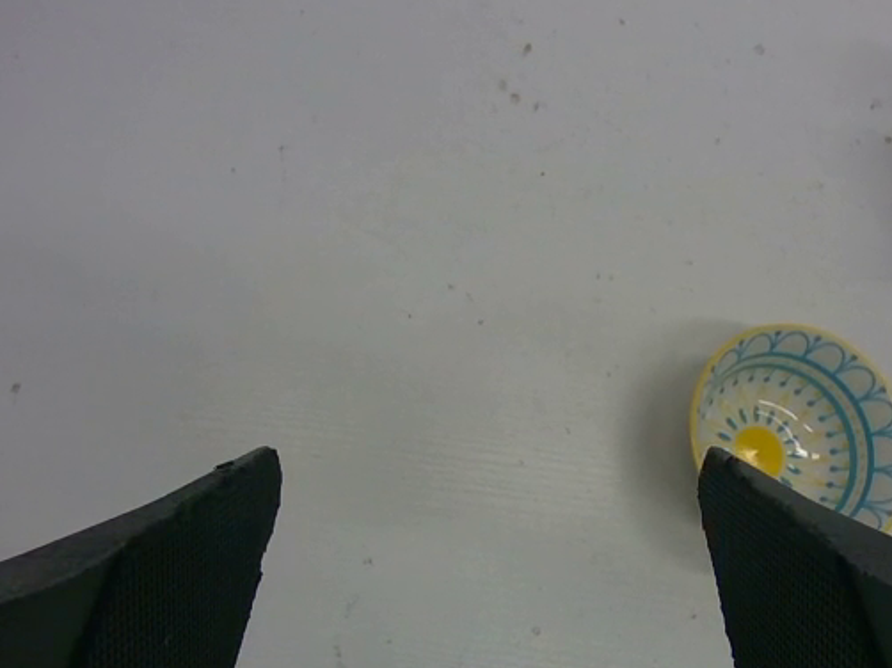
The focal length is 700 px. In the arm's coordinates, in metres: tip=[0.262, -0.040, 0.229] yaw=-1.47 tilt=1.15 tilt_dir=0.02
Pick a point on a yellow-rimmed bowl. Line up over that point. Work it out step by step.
Yellow-rimmed bowl: pixel (786, 395)
Spot straight below the gripper: (424, 553)
Error right in the picture ≈ 0.200 m
Error up in the picture ≈ 0.088 m
Picture right, in the arm's axes = (cos(yaw), sin(yaw)) = (cos(-1.47), sin(-1.47)) = (0.101, -0.995)
Picture up, in the arm's axes = (-sin(yaw), cos(yaw)) = (0.995, 0.101)
Move = error right × picture right + error up × picture up = 0.200 × (0.101, -0.995) + 0.088 × (0.995, 0.101) = (0.108, -0.190) m
New position = tip + move = (0.262, -0.040) + (0.108, -0.190) = (0.370, -0.230) m
Distance to move = √(0.108² + (-0.190)²) = 0.219 m
Already lined up (within 0.02 m)? 0.219 ≥ 0.02, so no
